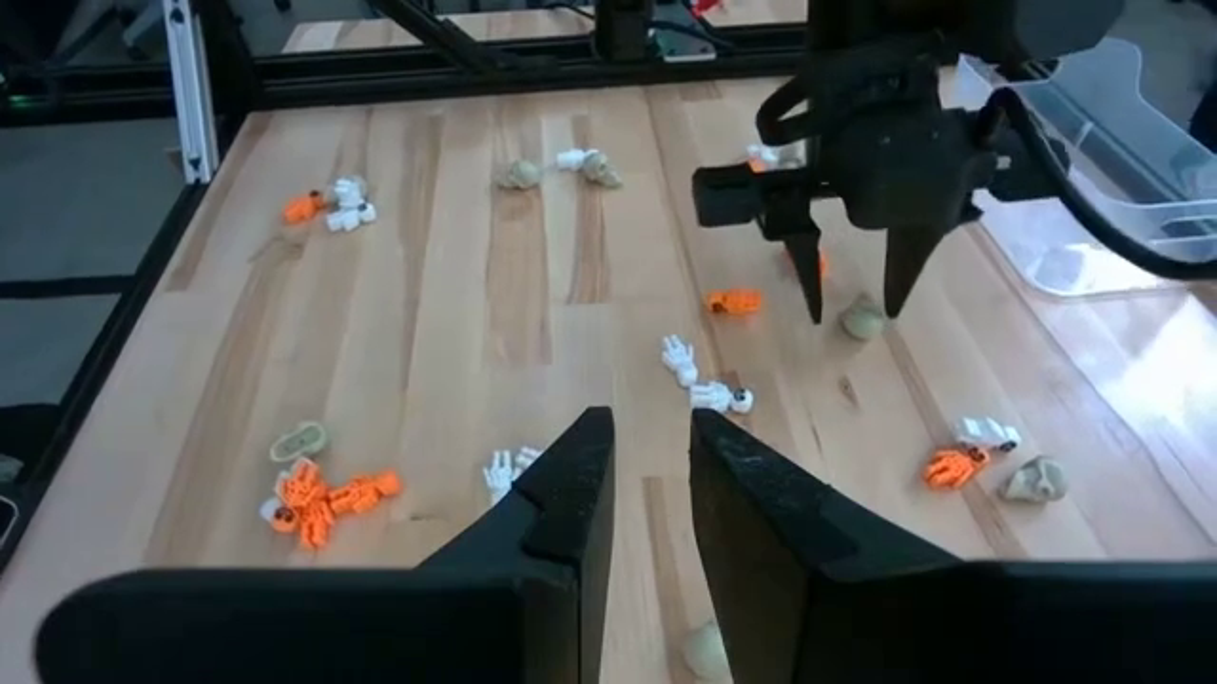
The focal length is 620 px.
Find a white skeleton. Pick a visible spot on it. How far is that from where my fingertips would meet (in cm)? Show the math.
Where the fingertips would meet: pixel (662, 443), depth ≈ 10.9 cm
White skeleton: pixel (352, 211), depth ≈ 46.3 cm
Forward = object depth - fingertip depth = 46.3 - 10.9 = 35.4 cm
Right of the fingertips ≈ -19.9 cm
Down from the fingertips ≈ -11.4 cm
Distance = sqrt(forward^2 + right^2 + down^2) = sqrt(35.4^2 + (-19.9)^2 + (-11.4)^2) = 42.2 cm
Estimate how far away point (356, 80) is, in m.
0.583
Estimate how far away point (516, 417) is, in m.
0.353
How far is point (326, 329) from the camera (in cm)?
39.8
